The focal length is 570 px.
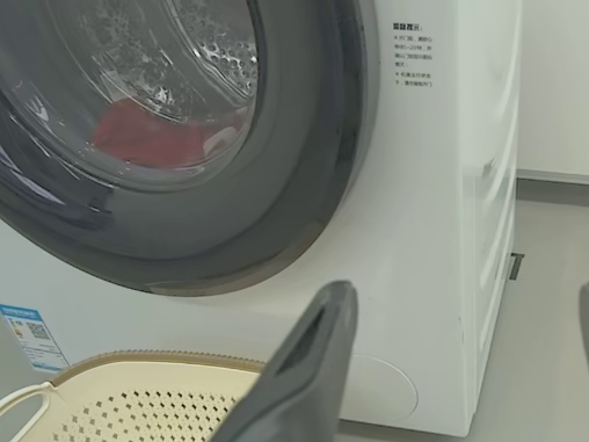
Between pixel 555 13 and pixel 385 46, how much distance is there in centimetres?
59.7

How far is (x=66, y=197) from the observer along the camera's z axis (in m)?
0.595

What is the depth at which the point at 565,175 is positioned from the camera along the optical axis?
3.244 ft

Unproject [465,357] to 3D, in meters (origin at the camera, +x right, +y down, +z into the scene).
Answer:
(0.164, 0.132, 0.536)

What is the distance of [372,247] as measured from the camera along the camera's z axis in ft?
1.679

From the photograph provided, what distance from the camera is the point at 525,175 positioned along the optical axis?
1025mm

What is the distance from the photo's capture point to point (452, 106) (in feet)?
1.381

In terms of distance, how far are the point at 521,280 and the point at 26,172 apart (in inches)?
26.35

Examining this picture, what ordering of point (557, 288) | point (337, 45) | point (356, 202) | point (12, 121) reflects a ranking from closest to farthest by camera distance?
point (337, 45) → point (356, 202) → point (12, 121) → point (557, 288)

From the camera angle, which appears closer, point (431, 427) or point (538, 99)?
point (431, 427)

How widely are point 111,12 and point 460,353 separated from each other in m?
0.448

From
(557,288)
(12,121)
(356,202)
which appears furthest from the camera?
(557,288)

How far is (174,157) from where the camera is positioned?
59.8cm

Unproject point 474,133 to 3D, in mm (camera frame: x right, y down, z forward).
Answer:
(145, -74, 461)

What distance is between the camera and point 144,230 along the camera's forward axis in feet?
1.864

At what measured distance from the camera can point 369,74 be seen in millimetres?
415

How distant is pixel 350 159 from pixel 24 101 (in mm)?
338

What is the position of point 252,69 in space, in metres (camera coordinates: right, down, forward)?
(-0.032, -0.130, 0.538)

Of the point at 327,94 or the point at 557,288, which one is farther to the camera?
the point at 557,288

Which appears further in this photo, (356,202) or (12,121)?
(12,121)

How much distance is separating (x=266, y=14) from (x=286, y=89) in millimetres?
50

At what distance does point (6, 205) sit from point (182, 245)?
0.589 ft

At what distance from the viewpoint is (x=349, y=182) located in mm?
446
